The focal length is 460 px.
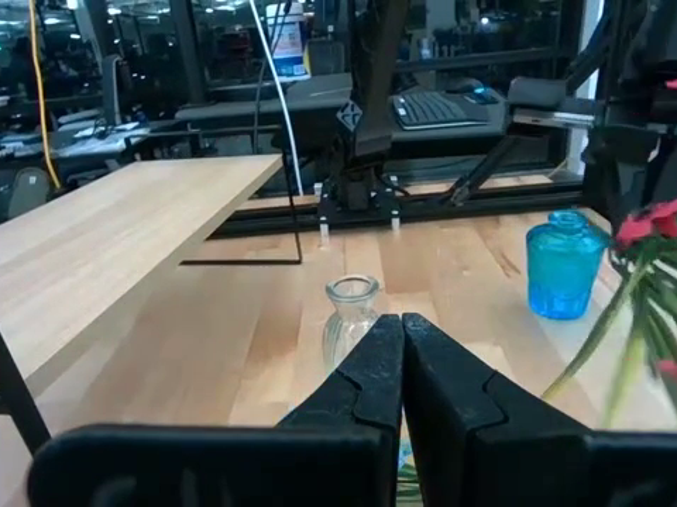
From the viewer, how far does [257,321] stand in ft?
1.62

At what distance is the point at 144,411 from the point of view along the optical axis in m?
0.38

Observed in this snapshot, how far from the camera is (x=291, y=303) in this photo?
52.2 cm

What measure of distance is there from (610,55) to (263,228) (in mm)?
537

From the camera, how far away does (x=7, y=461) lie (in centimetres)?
34.8

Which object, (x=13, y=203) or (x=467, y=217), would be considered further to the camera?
(x=13, y=203)

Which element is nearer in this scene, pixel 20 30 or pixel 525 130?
pixel 525 130

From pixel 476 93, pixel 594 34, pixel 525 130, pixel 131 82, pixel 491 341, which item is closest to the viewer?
pixel 525 130

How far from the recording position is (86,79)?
3.06 m

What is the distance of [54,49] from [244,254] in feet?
10.50

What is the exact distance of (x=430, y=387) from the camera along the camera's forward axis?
2.89 inches

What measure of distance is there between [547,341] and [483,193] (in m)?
0.35

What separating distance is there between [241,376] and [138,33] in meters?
3.18

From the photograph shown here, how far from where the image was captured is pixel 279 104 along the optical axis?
3.302 ft

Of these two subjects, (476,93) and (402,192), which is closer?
(402,192)

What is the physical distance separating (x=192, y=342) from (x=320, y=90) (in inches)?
31.96

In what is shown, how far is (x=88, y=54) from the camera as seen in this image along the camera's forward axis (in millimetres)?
2999

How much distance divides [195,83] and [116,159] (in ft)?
2.95

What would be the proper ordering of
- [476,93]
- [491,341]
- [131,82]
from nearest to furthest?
[491,341] < [476,93] < [131,82]

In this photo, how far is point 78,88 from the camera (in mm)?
3076

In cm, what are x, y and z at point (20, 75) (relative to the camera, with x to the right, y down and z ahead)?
(-219.2, -122.9, 315.4)

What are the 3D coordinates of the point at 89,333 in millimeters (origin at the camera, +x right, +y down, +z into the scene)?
(-128, 41, 235)

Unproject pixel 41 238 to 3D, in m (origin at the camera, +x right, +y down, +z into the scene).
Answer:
(-0.233, -0.012, 0.359)
